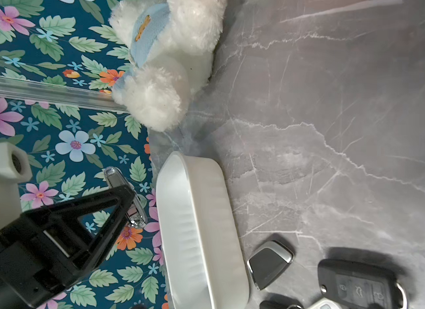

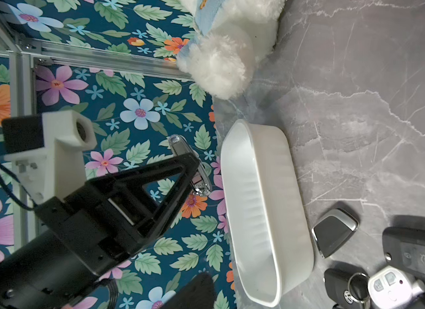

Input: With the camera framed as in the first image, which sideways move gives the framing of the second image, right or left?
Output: Left
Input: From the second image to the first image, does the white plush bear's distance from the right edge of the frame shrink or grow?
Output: Grow
